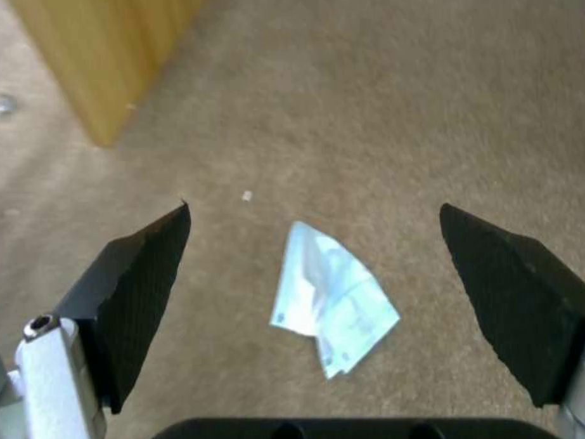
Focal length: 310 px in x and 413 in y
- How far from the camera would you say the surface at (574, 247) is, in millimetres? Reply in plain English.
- 348 mm, roughly.
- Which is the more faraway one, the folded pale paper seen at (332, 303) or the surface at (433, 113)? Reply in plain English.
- That would be the surface at (433, 113).
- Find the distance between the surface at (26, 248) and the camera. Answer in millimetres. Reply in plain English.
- The surface at (26, 248) sits about 376 mm away.
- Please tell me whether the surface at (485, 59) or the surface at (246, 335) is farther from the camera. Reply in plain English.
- The more distant is the surface at (485, 59).
